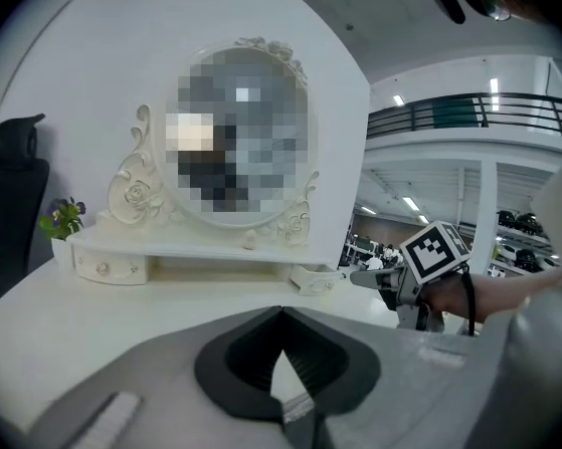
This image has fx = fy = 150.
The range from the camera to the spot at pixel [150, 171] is 29.8 cm.
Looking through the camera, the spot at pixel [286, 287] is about 44.1 cm away.
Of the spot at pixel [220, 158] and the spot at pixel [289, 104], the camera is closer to the spot at pixel [220, 158].
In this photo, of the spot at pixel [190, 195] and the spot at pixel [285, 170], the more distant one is the spot at pixel [285, 170].
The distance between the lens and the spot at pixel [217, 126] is 39.4 cm.
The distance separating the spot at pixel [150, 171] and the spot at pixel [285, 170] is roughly 41.3 cm.
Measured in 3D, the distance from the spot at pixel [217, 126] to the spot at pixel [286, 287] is 53.5 cm.
